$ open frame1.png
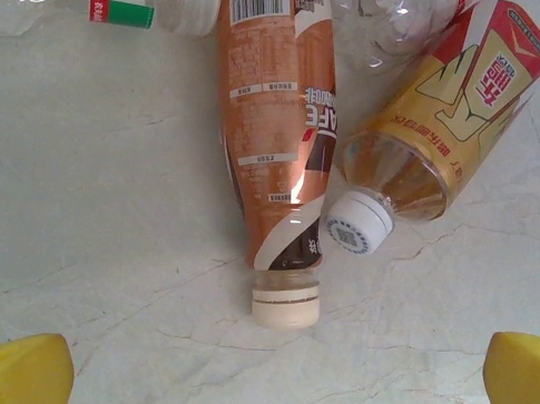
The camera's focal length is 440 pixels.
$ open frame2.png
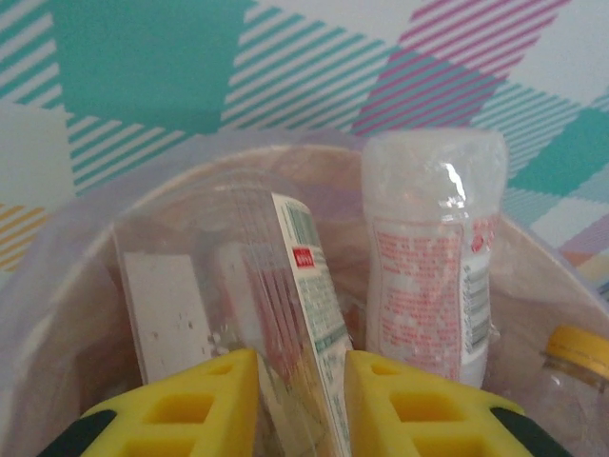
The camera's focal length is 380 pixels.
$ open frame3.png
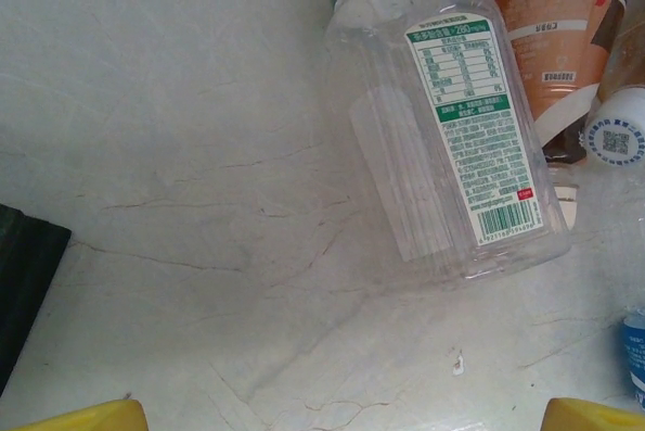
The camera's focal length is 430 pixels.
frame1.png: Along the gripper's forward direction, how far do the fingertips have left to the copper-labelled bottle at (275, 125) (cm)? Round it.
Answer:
12
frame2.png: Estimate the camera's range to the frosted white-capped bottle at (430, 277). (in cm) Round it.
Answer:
15
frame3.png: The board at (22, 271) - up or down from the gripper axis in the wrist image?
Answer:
up
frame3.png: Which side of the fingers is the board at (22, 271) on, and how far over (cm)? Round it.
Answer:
left: 10
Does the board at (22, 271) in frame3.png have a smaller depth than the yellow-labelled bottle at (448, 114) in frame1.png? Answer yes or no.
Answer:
Yes
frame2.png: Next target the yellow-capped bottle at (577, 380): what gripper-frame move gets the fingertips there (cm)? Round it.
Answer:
right: 15, down: 9, forward: 7
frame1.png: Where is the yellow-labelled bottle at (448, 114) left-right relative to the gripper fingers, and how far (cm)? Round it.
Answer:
right: 9
